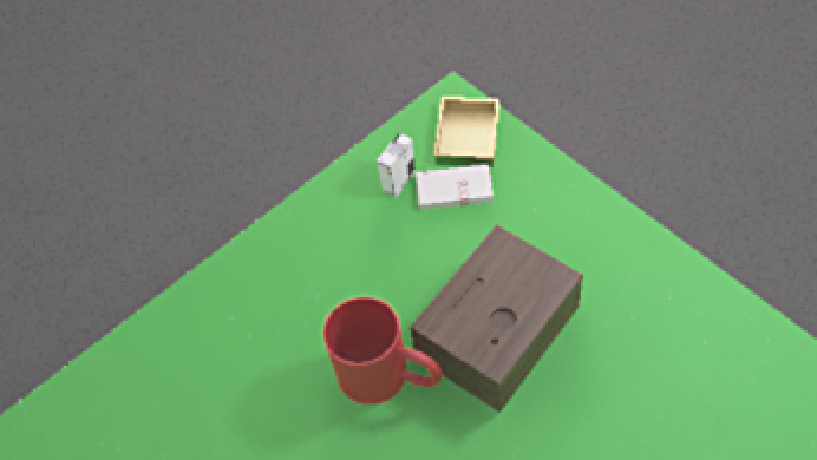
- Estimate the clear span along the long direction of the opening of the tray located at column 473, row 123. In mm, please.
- ~79 mm
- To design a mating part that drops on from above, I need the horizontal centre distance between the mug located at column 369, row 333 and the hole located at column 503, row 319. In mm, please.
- ~132 mm
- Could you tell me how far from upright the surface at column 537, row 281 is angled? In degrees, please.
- ~90°
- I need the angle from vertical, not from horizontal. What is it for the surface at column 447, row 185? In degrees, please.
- ~90°
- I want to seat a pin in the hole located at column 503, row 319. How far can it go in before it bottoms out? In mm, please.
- ~6 mm
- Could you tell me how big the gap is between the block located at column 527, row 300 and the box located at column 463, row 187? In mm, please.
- ~71 mm
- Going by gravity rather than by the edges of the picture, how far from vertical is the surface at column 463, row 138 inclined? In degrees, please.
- ~90°
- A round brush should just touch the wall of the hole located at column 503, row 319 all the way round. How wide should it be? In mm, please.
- ~25 mm
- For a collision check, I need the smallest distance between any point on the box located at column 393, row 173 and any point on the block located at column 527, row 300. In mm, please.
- ~136 mm
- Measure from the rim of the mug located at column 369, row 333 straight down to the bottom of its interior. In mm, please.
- ~83 mm
